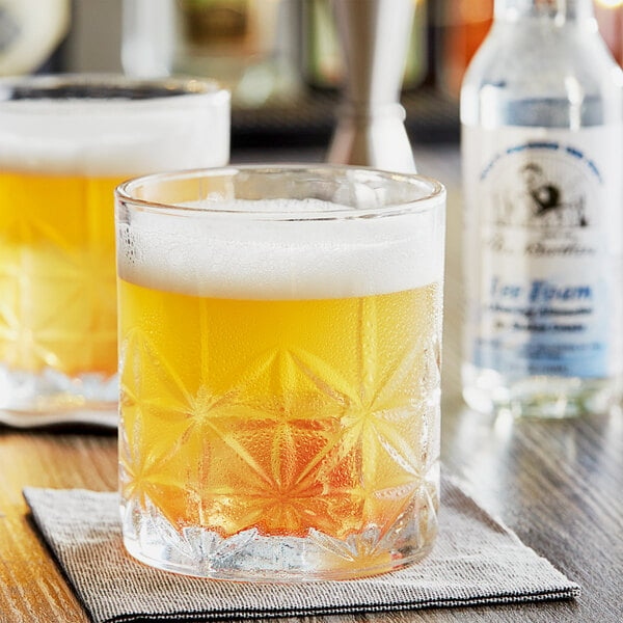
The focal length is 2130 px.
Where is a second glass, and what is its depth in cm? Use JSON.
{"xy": [279, 372], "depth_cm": 52.3}
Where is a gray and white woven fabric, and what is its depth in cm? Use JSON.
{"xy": [182, 598], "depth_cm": 52.1}
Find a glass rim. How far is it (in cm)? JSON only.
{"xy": [289, 216], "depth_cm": 52.0}
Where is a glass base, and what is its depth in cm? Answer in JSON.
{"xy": [277, 549], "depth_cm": 53.0}
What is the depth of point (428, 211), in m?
0.544
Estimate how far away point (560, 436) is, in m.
0.669
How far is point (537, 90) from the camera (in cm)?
68.8
